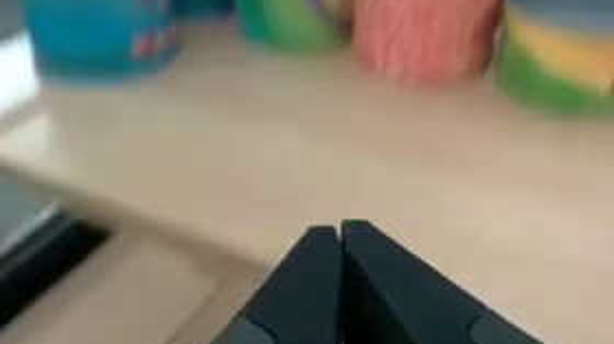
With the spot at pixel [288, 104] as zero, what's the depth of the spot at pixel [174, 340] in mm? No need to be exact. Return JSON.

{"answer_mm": 95}

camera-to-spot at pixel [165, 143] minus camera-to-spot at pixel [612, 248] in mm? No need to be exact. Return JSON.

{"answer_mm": 46}

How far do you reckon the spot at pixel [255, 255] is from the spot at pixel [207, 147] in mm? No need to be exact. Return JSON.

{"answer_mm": 60}

